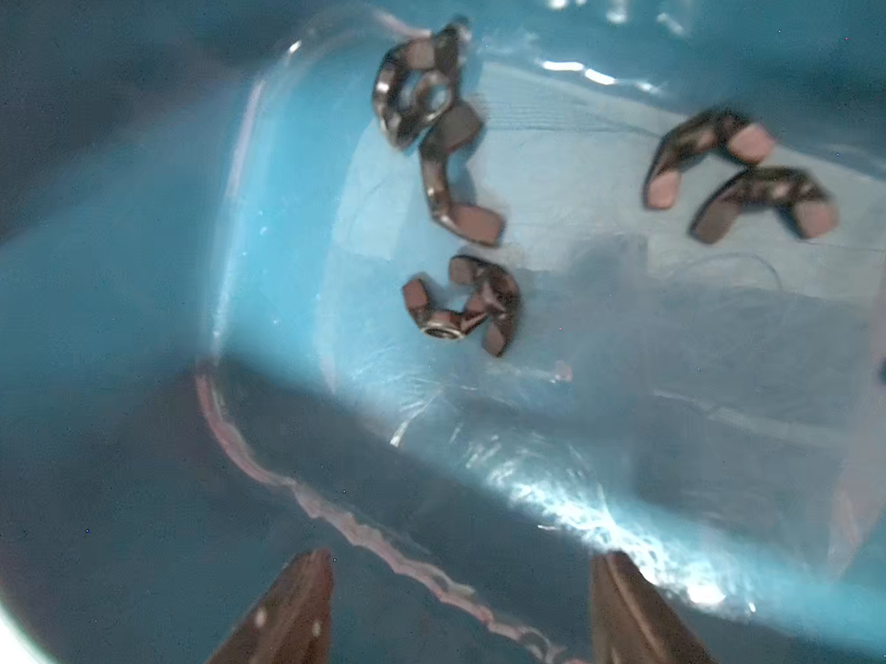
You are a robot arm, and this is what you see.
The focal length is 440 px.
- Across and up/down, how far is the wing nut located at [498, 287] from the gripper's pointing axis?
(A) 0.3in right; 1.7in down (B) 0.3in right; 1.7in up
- (B) 0.3in right; 1.7in up
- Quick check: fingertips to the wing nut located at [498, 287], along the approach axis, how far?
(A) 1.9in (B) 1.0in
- (A) 1.9in
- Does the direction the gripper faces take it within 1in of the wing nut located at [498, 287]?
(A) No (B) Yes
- (A) No
